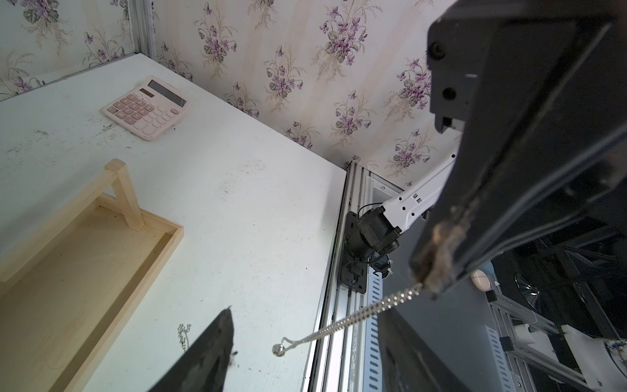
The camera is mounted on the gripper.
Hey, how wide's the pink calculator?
14.9 cm, roughly.
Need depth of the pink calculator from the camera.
The pink calculator sits about 51.9 cm away.
